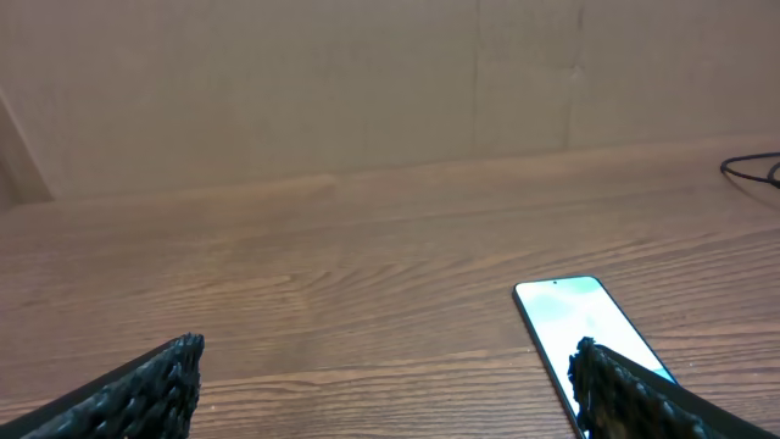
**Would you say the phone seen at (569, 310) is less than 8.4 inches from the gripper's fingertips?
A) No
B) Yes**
A)

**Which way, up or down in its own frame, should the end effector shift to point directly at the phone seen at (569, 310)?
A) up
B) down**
B)

